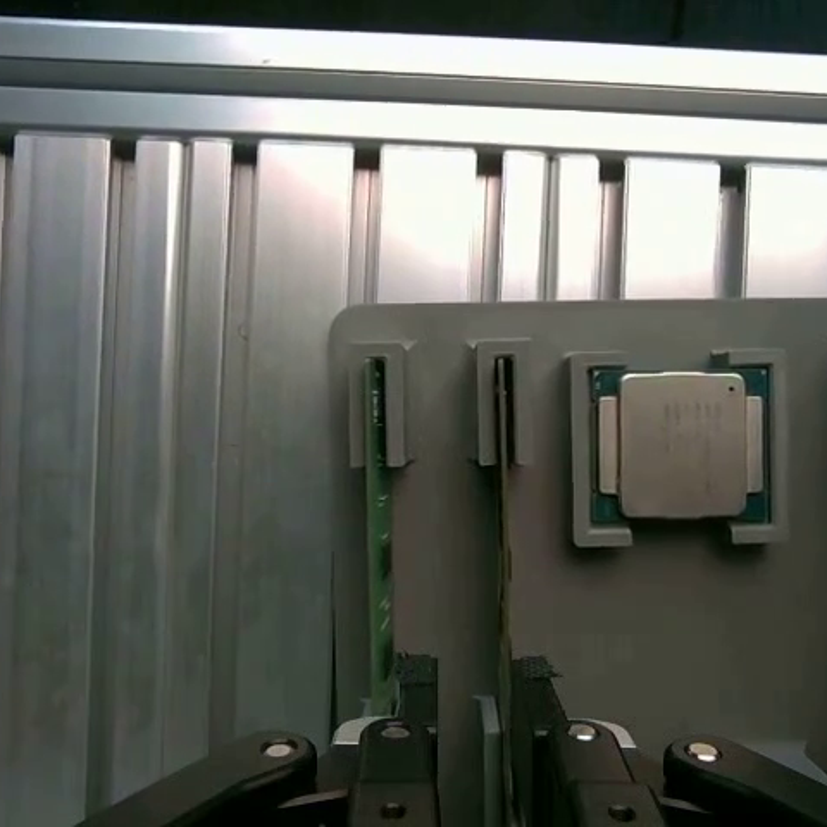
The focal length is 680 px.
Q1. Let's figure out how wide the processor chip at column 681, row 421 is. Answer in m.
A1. 0.04 m

